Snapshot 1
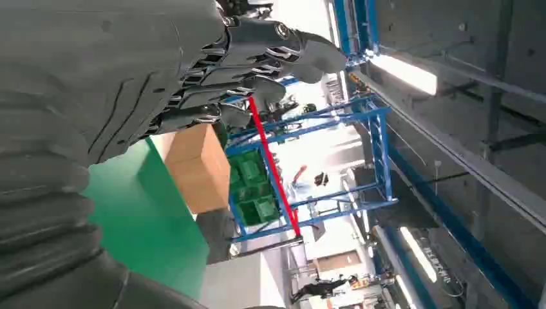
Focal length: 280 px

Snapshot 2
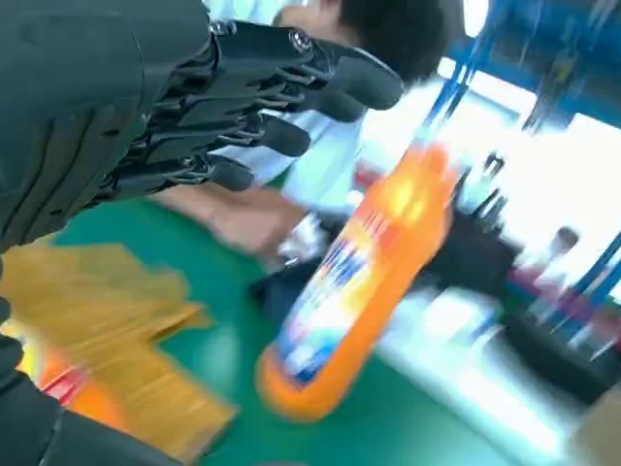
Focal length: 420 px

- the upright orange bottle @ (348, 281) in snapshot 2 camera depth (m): 0.4
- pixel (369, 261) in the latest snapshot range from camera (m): 0.4
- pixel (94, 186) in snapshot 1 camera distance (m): 0.5
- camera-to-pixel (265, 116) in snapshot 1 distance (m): 3.5
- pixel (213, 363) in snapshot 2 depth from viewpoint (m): 0.4
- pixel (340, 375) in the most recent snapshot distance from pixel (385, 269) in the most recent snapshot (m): 0.1
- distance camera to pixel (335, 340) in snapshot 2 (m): 0.4
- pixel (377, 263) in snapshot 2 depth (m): 0.4
